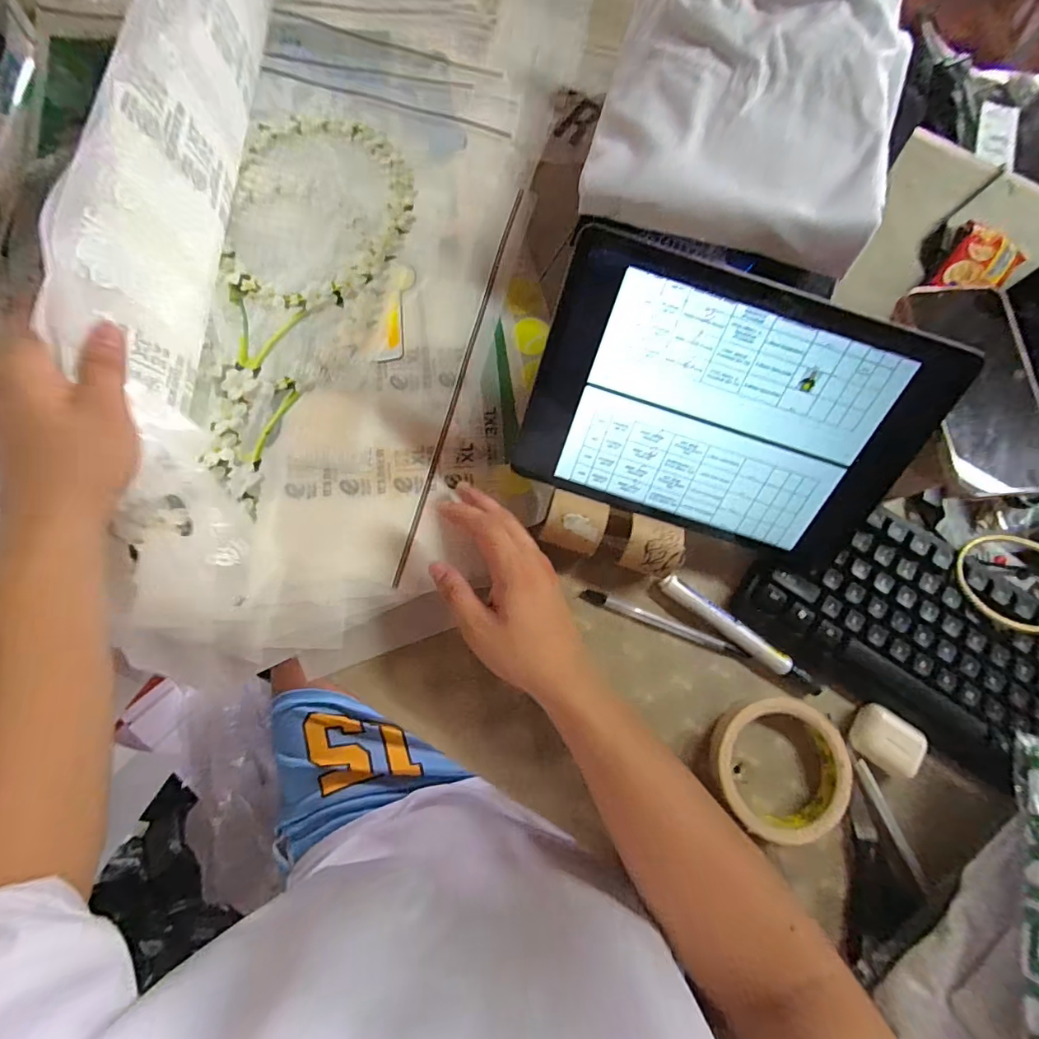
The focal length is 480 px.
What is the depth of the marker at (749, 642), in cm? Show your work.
Edge pixels: (660, 580), (819, 693)
True size across the view ≈ 15.1 cm
Size in the image = √((819 - 660)² + (693 - 580)²) = 195 px
Distance = focal length × true size / size in the image = 480 × 15.1 / 195 = 37.2 cm
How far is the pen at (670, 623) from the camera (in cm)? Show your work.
Edge pixels: (580, 592), (742, 655)
True size across the view ≈ 13.6 cm
Size in the image = √((742 - 580)² + (655 - 592)²) = 174 px
Distance = focal length × true size / size in the image = 480 × 13.6 / 174 = 37.5 cm
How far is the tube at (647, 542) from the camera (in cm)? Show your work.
Edge pixels: (626, 541), (683, 558)
True size across the view ≈ 4.5 cm
Size in the image = √((683 - 626)² + (558 - 541)²) = 59 px
Distance = focal length × true size / size in the image = 480 × 4.5 / 59 = 36.6 cm
